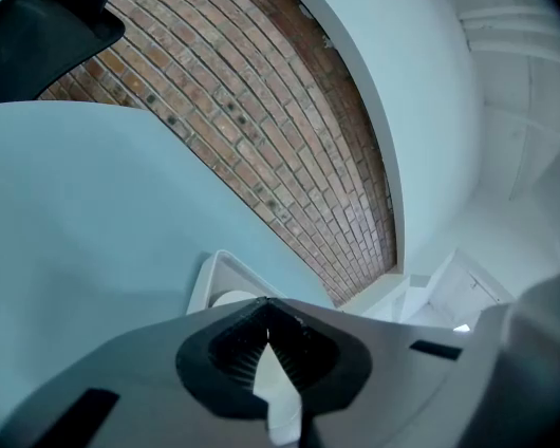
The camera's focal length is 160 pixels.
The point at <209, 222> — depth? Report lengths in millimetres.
331 mm
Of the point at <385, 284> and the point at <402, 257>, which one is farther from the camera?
the point at <385, 284>
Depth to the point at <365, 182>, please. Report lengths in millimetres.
881 mm
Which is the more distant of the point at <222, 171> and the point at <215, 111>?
the point at <222, 171>
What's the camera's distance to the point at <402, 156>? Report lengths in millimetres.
678 mm
